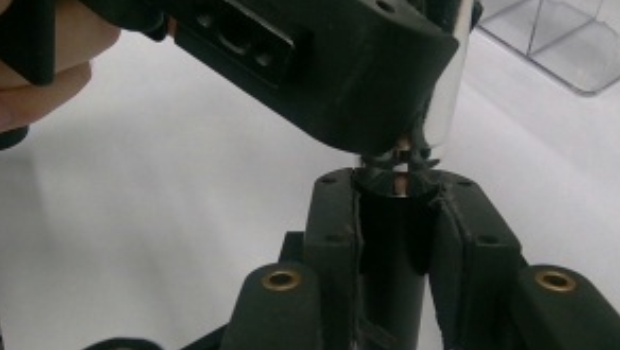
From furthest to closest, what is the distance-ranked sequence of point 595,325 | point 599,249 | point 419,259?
point 599,249, point 419,259, point 595,325

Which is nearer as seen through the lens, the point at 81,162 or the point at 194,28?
the point at 194,28

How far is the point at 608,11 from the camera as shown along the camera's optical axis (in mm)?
193

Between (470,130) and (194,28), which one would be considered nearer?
(194,28)

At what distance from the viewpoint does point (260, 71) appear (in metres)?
0.069

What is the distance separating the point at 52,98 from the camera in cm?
14.3

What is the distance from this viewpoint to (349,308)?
7.4 cm

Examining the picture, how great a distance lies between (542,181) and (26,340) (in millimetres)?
231

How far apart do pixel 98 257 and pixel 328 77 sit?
0.608ft

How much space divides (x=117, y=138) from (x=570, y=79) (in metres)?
0.243

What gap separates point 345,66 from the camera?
6.5 cm

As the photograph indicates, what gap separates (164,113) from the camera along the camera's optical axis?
26.9 centimetres

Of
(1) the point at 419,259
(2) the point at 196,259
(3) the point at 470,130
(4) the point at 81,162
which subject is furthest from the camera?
(4) the point at 81,162

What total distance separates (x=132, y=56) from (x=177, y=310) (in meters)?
0.182

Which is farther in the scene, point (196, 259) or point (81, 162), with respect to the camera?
point (81, 162)

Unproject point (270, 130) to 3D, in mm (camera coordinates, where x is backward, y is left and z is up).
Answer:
(-249, 20, 23)

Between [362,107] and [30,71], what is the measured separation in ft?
0.264

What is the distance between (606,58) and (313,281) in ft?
0.685

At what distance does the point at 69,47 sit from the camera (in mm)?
128

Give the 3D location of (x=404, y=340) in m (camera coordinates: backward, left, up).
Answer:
(-0.092, -0.020, -0.034)

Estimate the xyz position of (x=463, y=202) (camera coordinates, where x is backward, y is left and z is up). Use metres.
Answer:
(-0.084, -0.029, -0.005)

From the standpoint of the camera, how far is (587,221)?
0.186 m

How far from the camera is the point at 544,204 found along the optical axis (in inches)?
7.66
